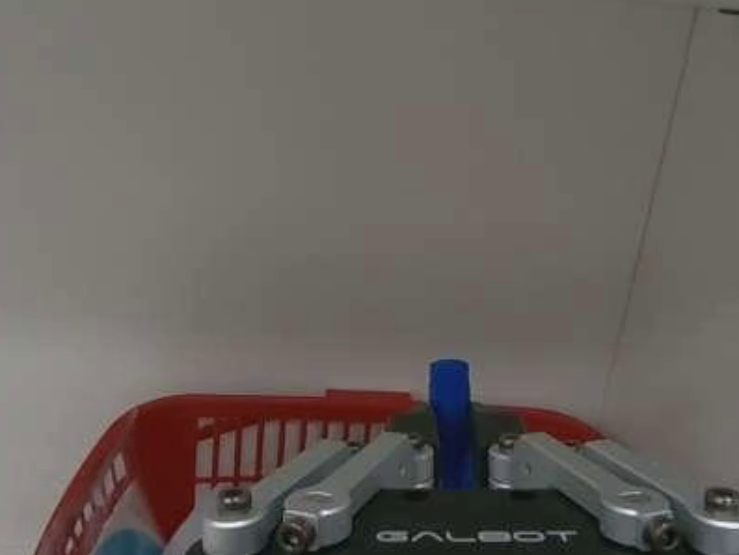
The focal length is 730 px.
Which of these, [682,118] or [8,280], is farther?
[8,280]

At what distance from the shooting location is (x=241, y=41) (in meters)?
0.325

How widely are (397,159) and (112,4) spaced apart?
0.141 metres

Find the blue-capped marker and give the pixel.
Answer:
(447, 431)

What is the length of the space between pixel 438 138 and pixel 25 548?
12.63 inches

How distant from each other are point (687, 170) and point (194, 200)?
0.230 m

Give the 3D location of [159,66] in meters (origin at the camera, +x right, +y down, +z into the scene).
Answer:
(-0.093, -0.094, 0.328)

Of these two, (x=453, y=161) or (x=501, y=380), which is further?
(x=501, y=380)

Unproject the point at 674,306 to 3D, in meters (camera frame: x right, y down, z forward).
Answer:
(0.139, 0.013, 0.325)

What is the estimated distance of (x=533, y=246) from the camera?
1.198 ft

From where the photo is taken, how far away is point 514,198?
1.167ft

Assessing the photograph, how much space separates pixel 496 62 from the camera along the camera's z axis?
1.084ft

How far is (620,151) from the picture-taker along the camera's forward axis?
1.140ft

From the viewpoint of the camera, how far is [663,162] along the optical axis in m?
0.346

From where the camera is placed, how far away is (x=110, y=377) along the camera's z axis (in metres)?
0.386

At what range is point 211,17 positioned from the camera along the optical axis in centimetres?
32.1

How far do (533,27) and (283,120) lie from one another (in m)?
0.122
